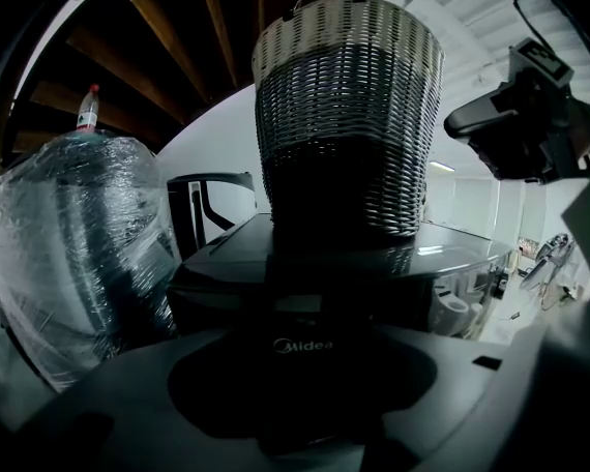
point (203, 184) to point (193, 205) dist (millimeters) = 145
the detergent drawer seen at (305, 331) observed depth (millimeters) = 87
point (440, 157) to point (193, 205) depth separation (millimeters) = 2384
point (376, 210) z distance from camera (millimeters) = 200
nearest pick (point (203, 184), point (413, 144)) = point (413, 144)
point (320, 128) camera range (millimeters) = 187
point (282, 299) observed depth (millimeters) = 92
